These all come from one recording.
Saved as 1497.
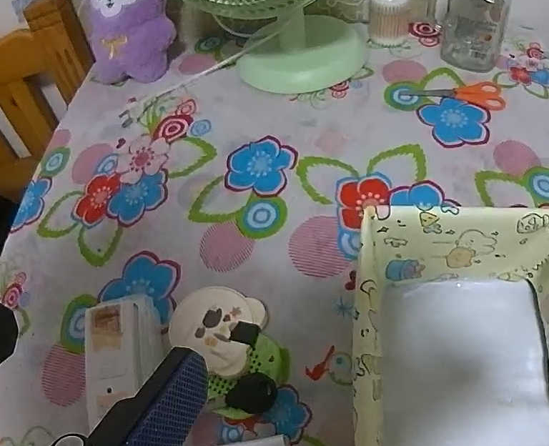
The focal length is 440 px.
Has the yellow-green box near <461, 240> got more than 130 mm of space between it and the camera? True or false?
True.
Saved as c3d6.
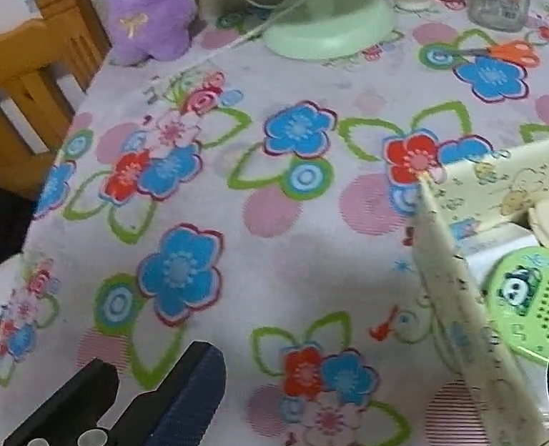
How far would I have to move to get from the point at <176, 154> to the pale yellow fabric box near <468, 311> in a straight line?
~354 mm
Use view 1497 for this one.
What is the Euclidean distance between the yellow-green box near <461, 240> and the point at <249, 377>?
Just about 188 mm.
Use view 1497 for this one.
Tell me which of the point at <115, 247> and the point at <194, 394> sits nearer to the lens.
The point at <194, 394>.
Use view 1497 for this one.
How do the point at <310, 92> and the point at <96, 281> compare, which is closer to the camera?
The point at <96, 281> sits closer.
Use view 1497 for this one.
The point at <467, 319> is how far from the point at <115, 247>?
Around 344 mm.
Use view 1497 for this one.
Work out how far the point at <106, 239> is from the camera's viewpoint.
The camera is 448 mm from the point at <106, 239>.
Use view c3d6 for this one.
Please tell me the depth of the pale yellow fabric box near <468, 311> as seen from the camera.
Estimated at 207 mm.
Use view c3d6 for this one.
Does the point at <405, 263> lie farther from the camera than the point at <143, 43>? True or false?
False.
